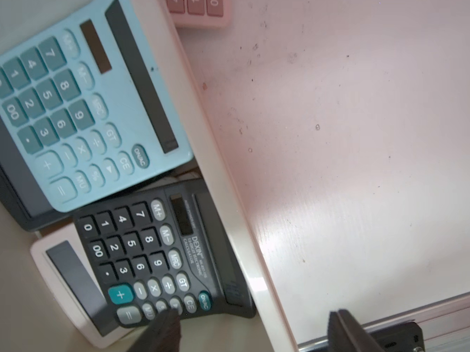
**From the camera's perspective, if the gripper moves sideways to knock the blue calculator at pixel (78, 92) aside, is the gripper side closest to the blue calculator at pixel (78, 92) its right or left? Format: JSON**
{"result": "left"}

**Is the black calculator at pixel (161, 255)'s center x pixel coordinate less than the blue calculator at pixel (78, 92)'s? Format: JSON**
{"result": "no"}

**Which is nearer to bumping into the top border of the picture: the blue calculator at pixel (78, 92) or the black calculator at pixel (161, 255)? Format: JSON**
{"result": "the blue calculator"}

